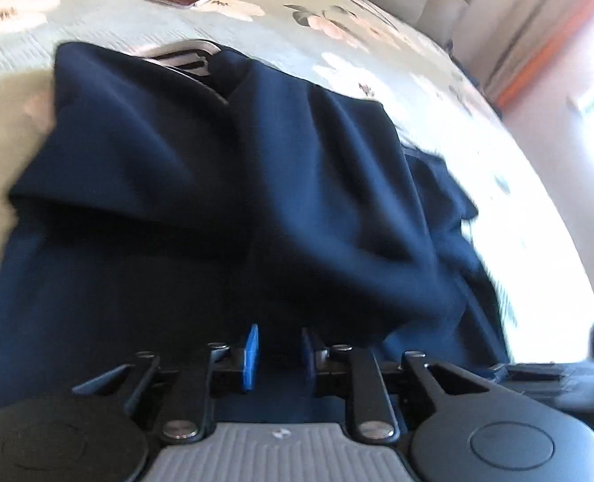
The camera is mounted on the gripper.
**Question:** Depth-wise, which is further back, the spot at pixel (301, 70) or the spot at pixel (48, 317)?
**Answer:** spot at pixel (301, 70)

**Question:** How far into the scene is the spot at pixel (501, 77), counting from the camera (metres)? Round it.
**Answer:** 1.60

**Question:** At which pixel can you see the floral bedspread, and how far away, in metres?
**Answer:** (371, 27), 0.93 metres

